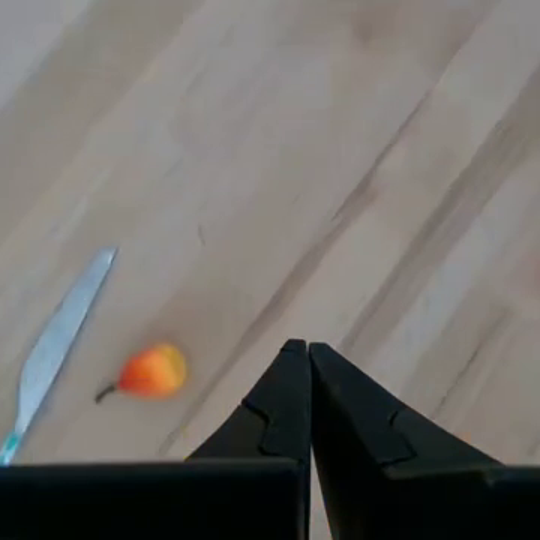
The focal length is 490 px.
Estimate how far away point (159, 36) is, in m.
0.280
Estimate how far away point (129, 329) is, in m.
0.270
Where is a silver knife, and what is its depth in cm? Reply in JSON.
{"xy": [50, 351], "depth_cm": 26.4}
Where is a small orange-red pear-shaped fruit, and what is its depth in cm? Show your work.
Pixel: (156, 368)
Opposite edges: (140, 352), (142, 396)
Size in pixels = sqrt((142 - 140)**2 + (396 - 352)**2) = 44 px
Actual size ~ 2.3 cm
Depth = focal length * actual size / size in pixels = 490 * 2.3 / 44 = 25.6 cm
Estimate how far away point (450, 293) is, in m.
0.294
